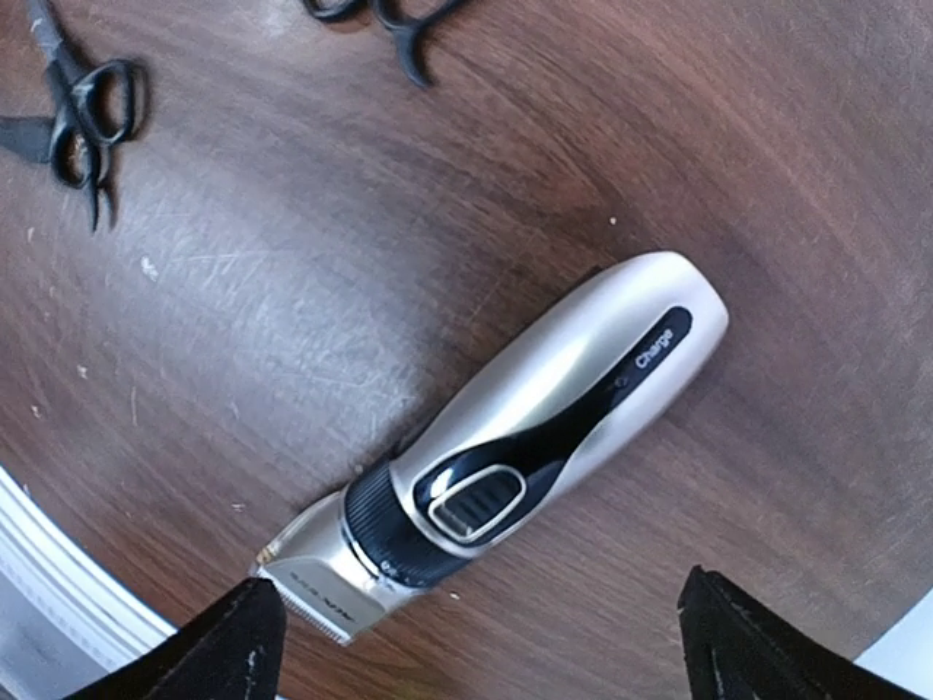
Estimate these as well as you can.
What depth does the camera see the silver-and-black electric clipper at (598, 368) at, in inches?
4.0 in
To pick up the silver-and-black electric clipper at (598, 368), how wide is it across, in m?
0.034 m
